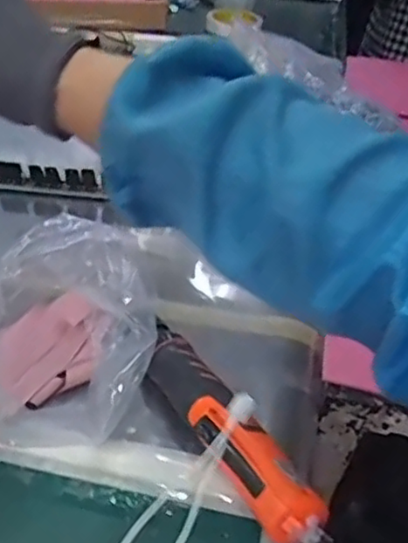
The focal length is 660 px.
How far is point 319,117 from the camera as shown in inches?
12.66

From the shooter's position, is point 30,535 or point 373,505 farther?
point 373,505

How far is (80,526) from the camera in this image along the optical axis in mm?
416

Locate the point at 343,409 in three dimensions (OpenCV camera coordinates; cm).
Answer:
(11.4, 11.6, 54.8)

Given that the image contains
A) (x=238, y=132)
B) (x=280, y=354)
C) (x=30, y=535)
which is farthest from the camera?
(x=280, y=354)

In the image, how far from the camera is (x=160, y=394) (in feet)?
1.658

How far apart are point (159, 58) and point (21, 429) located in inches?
11.06

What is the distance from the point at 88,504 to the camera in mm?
428

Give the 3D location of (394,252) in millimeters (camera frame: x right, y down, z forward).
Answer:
(82, -7, 297)

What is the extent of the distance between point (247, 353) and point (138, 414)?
0.349 feet

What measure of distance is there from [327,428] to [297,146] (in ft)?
1.048

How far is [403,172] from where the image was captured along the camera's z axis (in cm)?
30.8

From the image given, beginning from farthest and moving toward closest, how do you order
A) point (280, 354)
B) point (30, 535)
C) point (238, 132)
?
point (280, 354) > point (30, 535) > point (238, 132)

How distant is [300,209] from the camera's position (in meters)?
0.308

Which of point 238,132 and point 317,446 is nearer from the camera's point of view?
point 238,132

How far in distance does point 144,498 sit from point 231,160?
0.817 ft

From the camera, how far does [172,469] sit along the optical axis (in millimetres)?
461

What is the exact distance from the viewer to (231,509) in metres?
0.438

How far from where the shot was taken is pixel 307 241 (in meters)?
0.316

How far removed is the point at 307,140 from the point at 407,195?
51mm

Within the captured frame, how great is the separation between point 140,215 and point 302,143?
0.097 meters

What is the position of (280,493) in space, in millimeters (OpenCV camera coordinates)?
(46, 137, 399)
